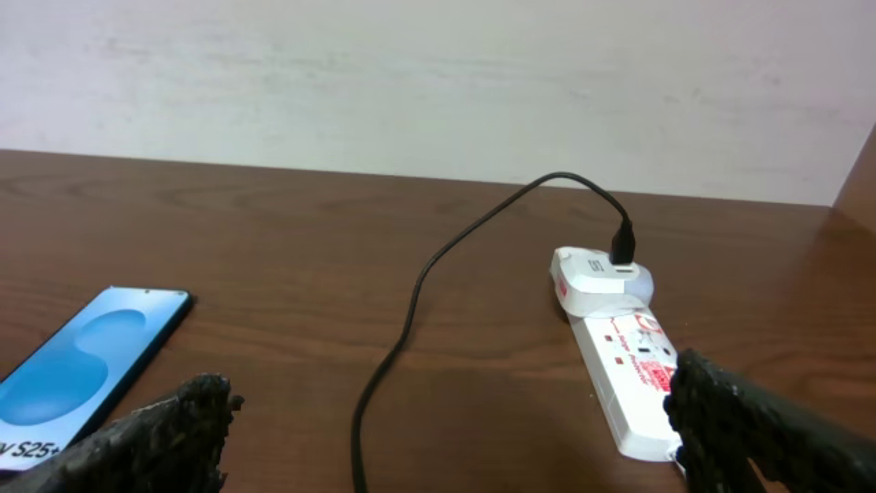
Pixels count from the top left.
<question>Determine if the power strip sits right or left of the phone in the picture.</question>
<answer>Right</answer>
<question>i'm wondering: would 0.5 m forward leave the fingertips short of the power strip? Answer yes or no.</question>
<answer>No</answer>
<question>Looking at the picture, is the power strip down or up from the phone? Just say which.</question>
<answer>Up</answer>
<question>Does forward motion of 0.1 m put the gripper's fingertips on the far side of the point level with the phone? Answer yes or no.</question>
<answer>No</answer>
